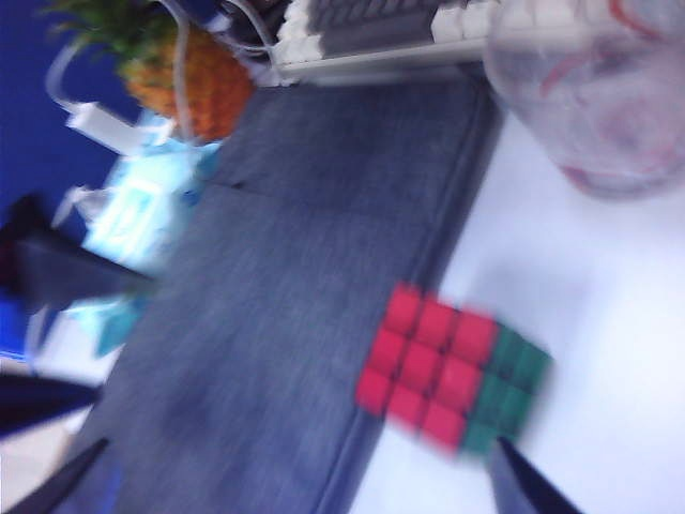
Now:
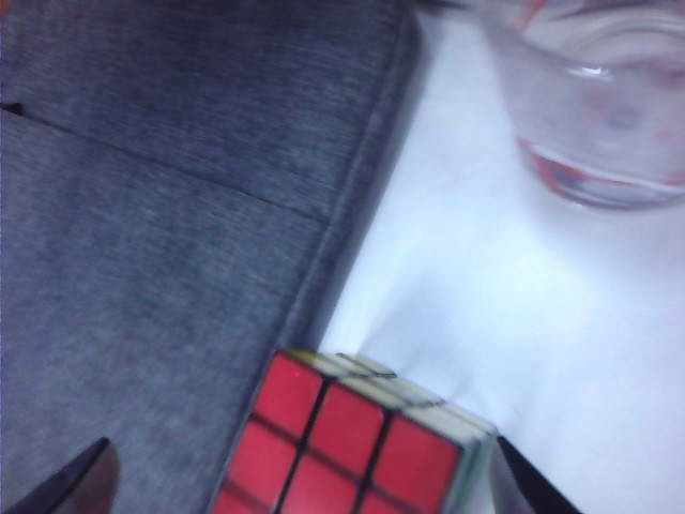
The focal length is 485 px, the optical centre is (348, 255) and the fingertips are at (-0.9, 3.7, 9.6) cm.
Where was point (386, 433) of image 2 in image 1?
[457, 323]
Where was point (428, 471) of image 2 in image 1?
[481, 340]
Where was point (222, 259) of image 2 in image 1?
[365, 259]
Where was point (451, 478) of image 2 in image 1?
[496, 342]
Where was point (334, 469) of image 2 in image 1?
[427, 346]
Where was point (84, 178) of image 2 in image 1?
[280, 222]
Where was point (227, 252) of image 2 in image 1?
[368, 254]
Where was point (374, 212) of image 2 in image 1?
[466, 223]
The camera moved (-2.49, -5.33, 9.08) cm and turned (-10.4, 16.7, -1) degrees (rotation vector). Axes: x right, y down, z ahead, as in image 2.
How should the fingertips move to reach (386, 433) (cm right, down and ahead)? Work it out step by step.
Same point in image 1: (457, 323)
Lens distortion: small
Without the rotation = (457, 323) rotated by (10.4, -16.7, 1) degrees = (313, 234)
Disparity in y = 234 - 433 = -199 px
Pixels from centre = 234 - 255 = -21 px
Depth = (focal length × move down - pixels from centre × move ahead) / disparity = (485 × (-5.33) - (-21) × 9.08) / (-199) = (-2585.05 - (-190.68)) / (-199) = -2394.37 / (-199) = 12.0 cm
Right of the camera = (x - centre x) × depth / focal length = (386 - 348) × 12.0 / 485 = 0.9 cm
Down from the camera = (y - centre y) × depth / focal length = (433 - 255) × 12.0 / 485 = 4.4 cm
From the fingertips = (right, down, depth) - fingertips = (0.9, 4.4, 12.0) - (-0.9, 3.7, 9.6) = (1.8, 0.7, 2.4) cm
Between the fingers? no
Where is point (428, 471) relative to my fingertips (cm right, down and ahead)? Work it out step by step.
Same point in image 1: (481, 340)
Lens distortion: small
Without the rotation = (481, 340) rotated by (10.4, -16.7, 1) degrees = (335, 250)
Disparity in y = 250 - 471 = -221 px
Pixels from centre = 250 - 255 = -5 px
Depth = (focal length × move down - pixels from centre × move ahead) / disparity = (485 × (-5.33) - (-5) × 9.08) / (-221) = (-2585.05 - (-45.4)) / (-221) = -2539.65 / (-221) = 11.5 cm
Right of the camera = (x - centre x) × depth / focal length = (428 - 348) × 11.5 / 485 = 1.9 cm
Down from the camera = (y - centre y) × depth / focal length = (471 - 255) × 11.5 / 485 = 5.1 cm
From the fingertips = (right, down, depth) - fingertips = (1.9, 5.1, 11.5) - (-0.9, 3.7, 9.6) = (2.8, 1.4, 1.9) cm
Between the fingers? no
